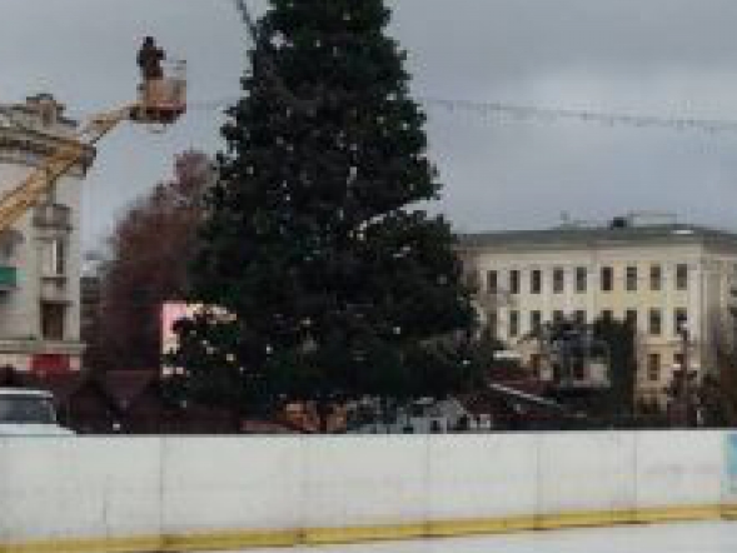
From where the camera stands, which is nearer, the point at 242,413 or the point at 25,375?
the point at 242,413

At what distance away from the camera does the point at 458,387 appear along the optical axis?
3690 cm

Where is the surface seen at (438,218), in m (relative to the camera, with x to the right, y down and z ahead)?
(1.51, -1.25, 37.94)

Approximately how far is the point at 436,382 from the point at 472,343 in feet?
4.50

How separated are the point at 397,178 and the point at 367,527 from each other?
48.8 feet

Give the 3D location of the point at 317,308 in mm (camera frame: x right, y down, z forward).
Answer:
(-1059, 659, 36399)

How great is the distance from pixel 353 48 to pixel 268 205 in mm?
3873

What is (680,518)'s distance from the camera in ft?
90.8

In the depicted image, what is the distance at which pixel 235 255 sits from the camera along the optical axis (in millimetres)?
37326

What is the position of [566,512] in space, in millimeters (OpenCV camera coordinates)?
(2945, 3513, 26203)

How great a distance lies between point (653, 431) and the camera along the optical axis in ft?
91.3

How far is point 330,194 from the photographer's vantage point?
37.4 meters

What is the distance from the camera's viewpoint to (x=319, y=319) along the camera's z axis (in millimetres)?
36613

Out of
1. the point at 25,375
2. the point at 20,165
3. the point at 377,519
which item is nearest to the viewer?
the point at 377,519

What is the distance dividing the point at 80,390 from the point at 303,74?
1826 cm

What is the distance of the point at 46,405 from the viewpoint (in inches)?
1259

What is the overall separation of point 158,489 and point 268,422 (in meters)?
17.6

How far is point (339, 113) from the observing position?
124 feet

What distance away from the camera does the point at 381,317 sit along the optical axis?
3637 centimetres

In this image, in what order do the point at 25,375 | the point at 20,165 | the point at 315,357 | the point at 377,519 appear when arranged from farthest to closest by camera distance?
the point at 20,165 → the point at 25,375 → the point at 315,357 → the point at 377,519

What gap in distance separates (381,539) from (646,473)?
5613 mm

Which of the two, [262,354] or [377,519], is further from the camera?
[262,354]

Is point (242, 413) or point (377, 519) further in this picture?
point (242, 413)
